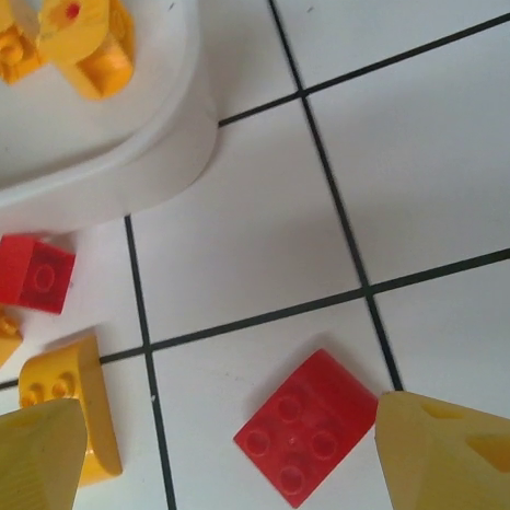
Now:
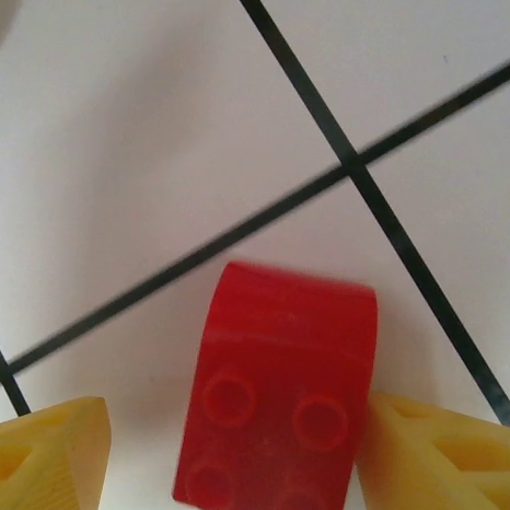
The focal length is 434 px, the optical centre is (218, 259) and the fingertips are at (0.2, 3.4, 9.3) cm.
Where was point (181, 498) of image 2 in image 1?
[236, 441]
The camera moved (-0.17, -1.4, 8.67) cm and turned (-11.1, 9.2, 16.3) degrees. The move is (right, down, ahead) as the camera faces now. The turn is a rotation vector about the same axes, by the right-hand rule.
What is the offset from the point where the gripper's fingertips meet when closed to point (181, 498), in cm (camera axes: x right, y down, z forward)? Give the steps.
In image 1: (236, 441)
Lens distortion: small
Corrected for the turn = (236, 441) rotated by (11.1, -9.2, -16.3) degrees = (204, 347)
Disparity in y = 347 - 498 = -151 px
Pixels from centre = 347 - 259 = 88 px
Depth = (focal length × move down - pixels from centre × move ahead) / disparity = (434 × (-1.4) - 88 × 8.67) / (-151) = (-607.6 - 762.96) / (-151) = -1370.56 / (-151) = 9.1 cm
Right of the camera = (x - centre x) × depth / focal length = (181 - 218) × 9.1 / 434 = -0.8 cm
Down from the camera = (y - centre y) × depth / focal length = (498 - 259) × 9.1 / 434 = 5.0 cm
From the fingertips = (right, down, depth) - fingertips = (-0.8, 5.0, 9.1) - (0.2, 3.4, 9.3) = (-1.0, 1.6, -0.2) cm
Would closing now pinch that exact spot? maybe
